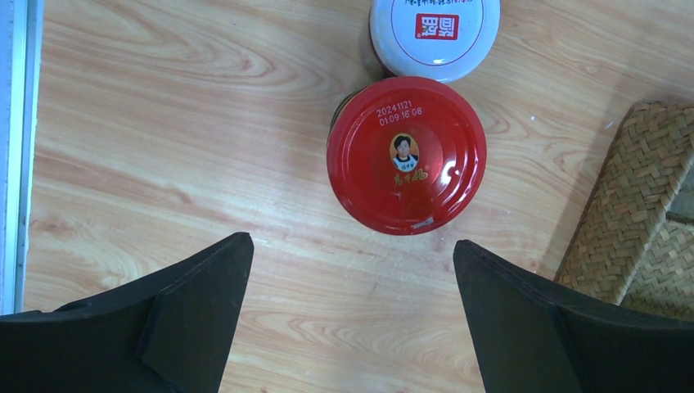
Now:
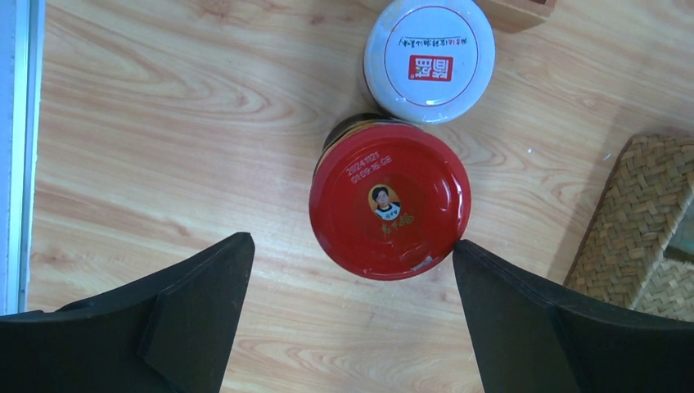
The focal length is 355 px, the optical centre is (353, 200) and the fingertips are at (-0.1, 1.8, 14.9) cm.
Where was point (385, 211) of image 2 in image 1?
[403, 162]
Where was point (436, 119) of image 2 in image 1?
[443, 78]
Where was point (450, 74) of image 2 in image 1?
[456, 32]
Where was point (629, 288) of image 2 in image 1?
[632, 251]
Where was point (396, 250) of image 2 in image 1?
[403, 204]
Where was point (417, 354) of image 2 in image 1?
[420, 326]
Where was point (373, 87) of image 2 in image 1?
[380, 47]
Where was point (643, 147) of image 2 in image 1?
[645, 113]
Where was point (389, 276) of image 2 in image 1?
[395, 230]
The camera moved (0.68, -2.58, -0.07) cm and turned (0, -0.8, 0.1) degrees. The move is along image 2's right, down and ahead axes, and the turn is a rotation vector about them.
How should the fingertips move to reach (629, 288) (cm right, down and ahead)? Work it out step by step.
In image 1: (632, 251)
Lens distortion: small
Corrected for the turn = (632, 251) rotated by (0, 0.8, -0.1) degrees = (640, 251)
Disparity in y = 251 - 288 = -37 px
Pixels from centre = 251 - 200 = 51 px
Depth = (focal length × move down - pixels from centre × move ahead) / disparity = (355 × (-2.58) - 51 × (-0.07)) / (-37) = (-915.9 - (-3.57)) / (-37) = -912.33 / (-37) = 24.7 cm
Right of the camera ≈ 19.6 cm
Down from the camera ≈ 6.2 cm
Offset = (right, down, depth) - fingertips = (19.6, 6.2, 24.7) - (-0.1, 1.8, 14.9) = (19.7, 4.4, 9.8) cm
If I closed now, would that point be between the fingertips? no
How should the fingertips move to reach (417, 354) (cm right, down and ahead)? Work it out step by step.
In image 1: (420, 326)
Lens distortion: small
Corrected for the turn = (420, 326) rotated by (0, 0.8, -0.1) degrees = (425, 326)
Disparity in y = 326 - 354 = -28 px
Pixels from centre = 326 - 200 = 126 px
Depth = (focal length × move down - pixels from centre × move ahead) / disparity = (355 × (-2.58) - 126 × (-0.07)) / (-28) = (-915.9 - (-8.82)) / (-28) = -907.08 / (-28) = 32.4 cm
Right of the camera ≈ 5.9 cm
Down from the camera ≈ 14.2 cm
Offset = (right, down, depth) - fingertips = (5.9, 14.2, 32.4) - (-0.1, 1.8, 14.9) = (6.0, 12.4, 17.5) cm
If I closed now, would that point be between the fingertips? no
